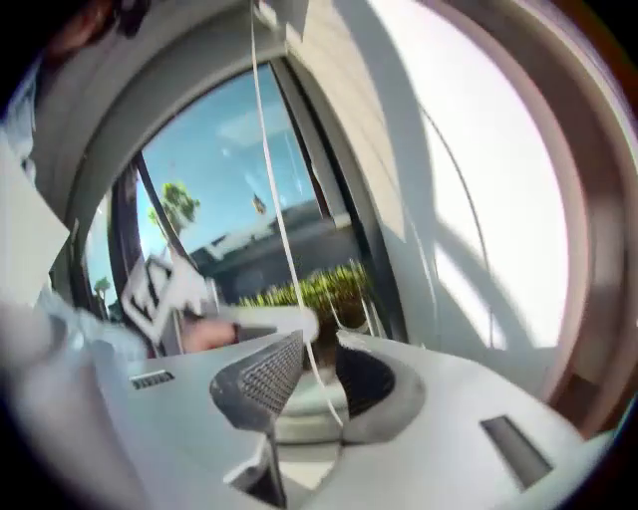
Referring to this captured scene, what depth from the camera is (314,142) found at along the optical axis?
0.28m

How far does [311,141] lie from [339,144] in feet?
0.22

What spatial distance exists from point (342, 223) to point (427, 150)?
0.20m

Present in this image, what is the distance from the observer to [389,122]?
0.12m

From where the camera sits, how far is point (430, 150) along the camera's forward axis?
0.302 feet

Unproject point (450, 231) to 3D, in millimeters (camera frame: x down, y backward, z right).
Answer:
(-21, -104, 113)

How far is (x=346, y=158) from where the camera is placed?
0.26 m

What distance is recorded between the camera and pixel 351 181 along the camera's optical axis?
25.8 centimetres

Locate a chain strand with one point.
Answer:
[271,180]

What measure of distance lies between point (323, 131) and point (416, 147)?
0.789 ft

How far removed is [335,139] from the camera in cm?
25.3

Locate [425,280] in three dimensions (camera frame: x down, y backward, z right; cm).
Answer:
(3.1, -16.4, 13.2)

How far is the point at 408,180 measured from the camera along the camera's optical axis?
137 millimetres

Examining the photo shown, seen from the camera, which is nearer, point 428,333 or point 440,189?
point 440,189

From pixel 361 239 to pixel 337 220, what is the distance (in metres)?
0.06

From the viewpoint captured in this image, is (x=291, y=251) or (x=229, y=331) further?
(x=291, y=251)

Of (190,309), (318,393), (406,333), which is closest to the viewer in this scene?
(190,309)

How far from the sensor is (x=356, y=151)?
0.763 ft
